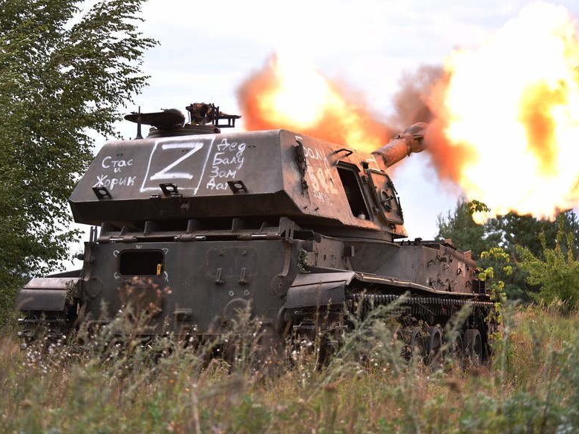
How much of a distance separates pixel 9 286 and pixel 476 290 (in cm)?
766

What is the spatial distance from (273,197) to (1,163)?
776 cm

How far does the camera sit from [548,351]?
5.48 metres

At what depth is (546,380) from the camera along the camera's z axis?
698 centimetres

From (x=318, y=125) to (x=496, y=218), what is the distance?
111 ft

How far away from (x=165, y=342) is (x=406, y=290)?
11.6 feet

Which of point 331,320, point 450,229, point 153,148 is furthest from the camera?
point 450,229

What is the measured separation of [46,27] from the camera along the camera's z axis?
1843 centimetres

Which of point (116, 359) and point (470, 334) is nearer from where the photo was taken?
point (116, 359)

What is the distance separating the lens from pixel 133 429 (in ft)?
15.9

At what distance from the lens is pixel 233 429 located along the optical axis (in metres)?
4.78

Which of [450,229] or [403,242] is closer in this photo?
[403,242]

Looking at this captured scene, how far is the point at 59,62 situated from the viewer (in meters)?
19.4

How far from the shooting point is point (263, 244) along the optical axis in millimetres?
9585

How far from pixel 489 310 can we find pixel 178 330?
614cm

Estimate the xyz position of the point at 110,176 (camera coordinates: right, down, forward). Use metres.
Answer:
(-2.04, -0.47, 10.94)

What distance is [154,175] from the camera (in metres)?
10.7

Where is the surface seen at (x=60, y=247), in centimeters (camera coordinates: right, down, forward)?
(-417, 55, 1743)

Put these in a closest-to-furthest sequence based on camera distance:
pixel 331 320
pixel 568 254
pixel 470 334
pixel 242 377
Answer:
1. pixel 242 377
2. pixel 331 320
3. pixel 470 334
4. pixel 568 254

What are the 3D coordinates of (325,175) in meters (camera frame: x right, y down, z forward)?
(0.41, -0.47, 10.83)

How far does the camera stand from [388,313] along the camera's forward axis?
947cm

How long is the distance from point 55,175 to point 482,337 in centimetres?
844

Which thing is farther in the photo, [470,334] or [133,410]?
[470,334]
